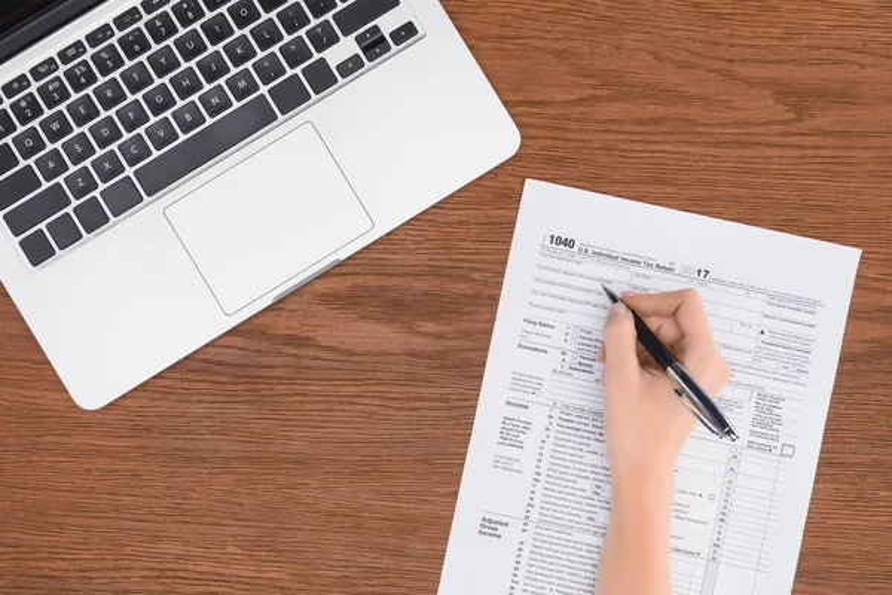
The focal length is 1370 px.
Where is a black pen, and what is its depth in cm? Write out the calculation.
Pixel: (681, 378)
Endpoints: (605, 286), (732, 441)
Apparent span = sqrt((732 - 605)^2 + (441 - 286)^2) = 200 px
True span: about 12.2 cm
Depth = focal length * true span / apparent span = 1370 * 12.2 / 200 = 83.6 cm
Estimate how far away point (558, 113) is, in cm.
87.5
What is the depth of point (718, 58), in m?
0.873
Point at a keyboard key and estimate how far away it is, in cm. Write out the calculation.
Pixel: (205, 146)
Endpoints: (140, 185), (271, 106)
Apparent span = sqrt((271 - 140)^2 + (185 - 106)^2) = 153 px
True span: about 9.5 cm
Depth = focal length * true span / apparent span = 1370 * 9.5 / 153 = 85.1 cm
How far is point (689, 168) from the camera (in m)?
0.871
